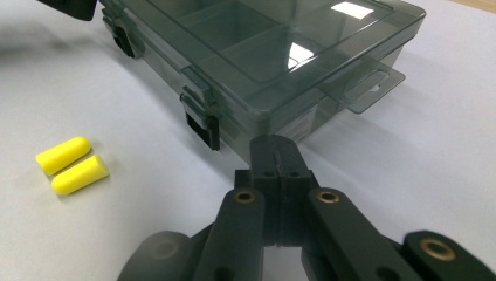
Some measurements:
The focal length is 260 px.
> Which object has less sideways clearance from the picture's right border, the lid or the yellow foam earplug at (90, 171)?
the lid
> Reading the picture as a north-up map, is the lid further south than the yellow foam earplug?
no
> If you guide a person facing the camera toward the yellow foam earplug by clock directions, with 12 straight ahead, is it closer to 9 o'clock or 3 o'clock?
3 o'clock
